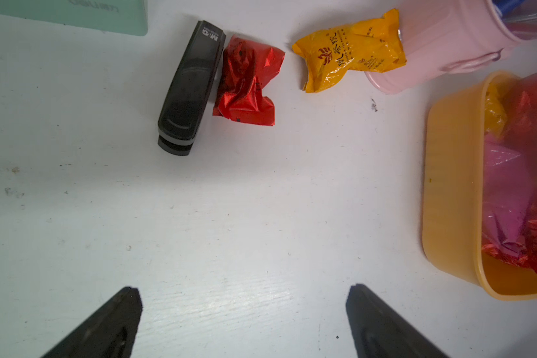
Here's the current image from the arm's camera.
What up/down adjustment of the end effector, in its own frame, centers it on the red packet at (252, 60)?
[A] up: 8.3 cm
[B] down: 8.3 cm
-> [A] up: 8.3 cm
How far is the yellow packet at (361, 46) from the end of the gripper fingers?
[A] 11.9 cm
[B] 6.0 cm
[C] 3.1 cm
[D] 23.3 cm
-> [D] 23.3 cm
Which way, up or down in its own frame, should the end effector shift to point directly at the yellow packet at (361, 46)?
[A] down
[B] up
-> [B] up
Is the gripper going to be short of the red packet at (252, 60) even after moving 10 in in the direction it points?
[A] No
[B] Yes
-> [A] No
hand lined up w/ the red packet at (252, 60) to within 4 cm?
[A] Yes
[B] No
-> [B] No
